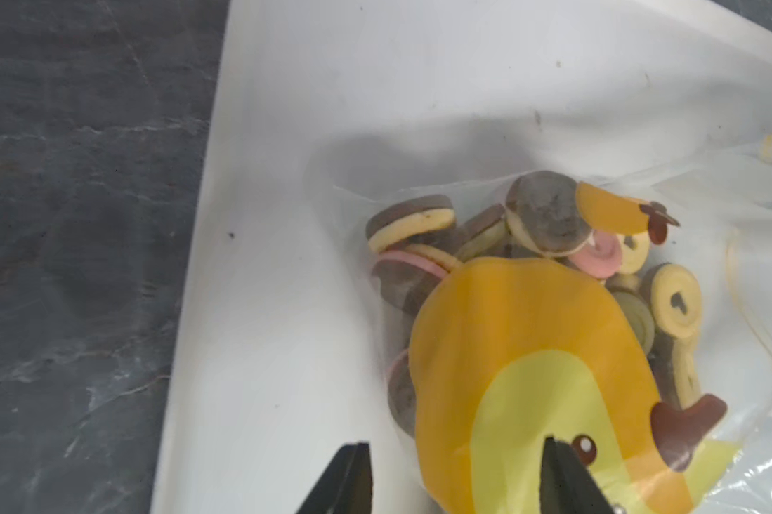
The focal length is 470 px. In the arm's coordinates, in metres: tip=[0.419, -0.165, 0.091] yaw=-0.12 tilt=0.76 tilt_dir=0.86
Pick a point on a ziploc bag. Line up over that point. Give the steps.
Ziploc bag: pixel (639, 353)
Going straight down, the gripper lands at: (350, 393)
Gap right in the picture ≈ 0.071 m
Gap up in the picture ≈ 0.016 m
Picture right, in the arm's axes = (cos(yaw), sin(yaw)) = (cos(-0.12), sin(-0.12)) = (0.993, -0.120)
Picture up, in the arm's axes = (-sin(yaw), cos(yaw)) = (0.120, 0.993)
Move = gap right × picture right + gap up × picture up = 0.071 × (0.993, -0.120) + 0.016 × (0.120, 0.993) = (0.072, 0.007) m
Goal = tip + move = (0.419, -0.165) + (0.072, 0.007) = (0.491, -0.158) m
Distance to move = √(0.072² + 0.007²) = 0.072 m
Lined up before the move (within 0.02 m)? 0.072 ≥ 0.02, so no
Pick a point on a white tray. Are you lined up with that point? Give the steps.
White tray: pixel (447, 43)
Going straight down, the gripper lands at: (350, 393)
Gap right in the picture ≈ 0.036 m
Gap up in the picture ≈ 0.125 m
Picture right, in the arm's axes = (cos(yaw), sin(yaw)) = (cos(-0.12), sin(-0.12)) = (0.993, -0.120)
Picture up, in the arm's axes = (-sin(yaw), cos(yaw)) = (0.120, 0.993)
Move = gap right × picture right + gap up × picture up = 0.036 × (0.993, -0.120) + 0.125 × (0.120, 0.993) = (0.051, 0.120) m
Goal = tip + move = (0.419, -0.165) + (0.051, 0.120) = (0.470, -0.045) m
Distance to move = √(0.051² + 0.120²) = 0.130 m
Lined up (within 0.02 m)? 0.130 ≥ 0.02, so no
